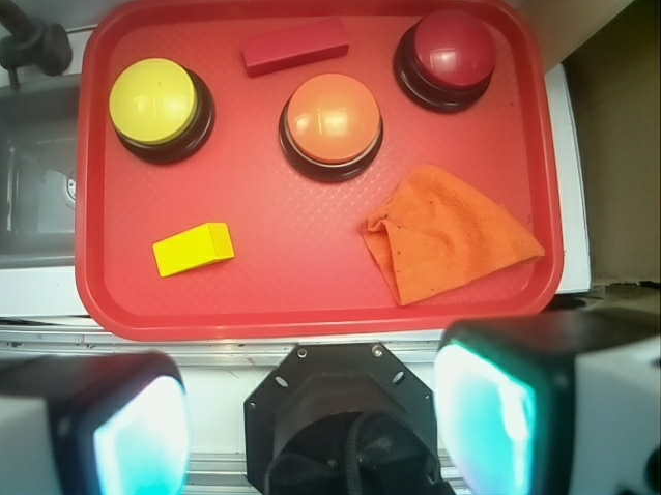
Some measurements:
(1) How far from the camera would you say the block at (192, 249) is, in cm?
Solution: That's 26.4cm.
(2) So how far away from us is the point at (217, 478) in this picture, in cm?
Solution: 27.2cm.
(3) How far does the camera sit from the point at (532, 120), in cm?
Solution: Around 30.2cm.
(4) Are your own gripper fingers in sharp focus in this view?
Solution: No, the fingers at the bottom of the view look blurry.
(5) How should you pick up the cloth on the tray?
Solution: Pinch a raised fold of the cloth between your fingers and lift it gently.
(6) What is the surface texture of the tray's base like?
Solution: The tray's base has a fine, raised pattern all over it.
